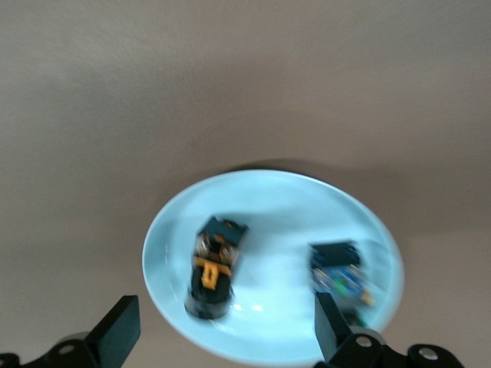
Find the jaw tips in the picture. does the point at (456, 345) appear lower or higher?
lower
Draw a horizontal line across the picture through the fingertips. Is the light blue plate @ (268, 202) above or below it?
above
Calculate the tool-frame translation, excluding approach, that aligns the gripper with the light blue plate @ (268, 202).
right: 2.5 cm and up: 4.8 cm
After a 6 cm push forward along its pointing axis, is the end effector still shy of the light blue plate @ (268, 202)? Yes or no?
no
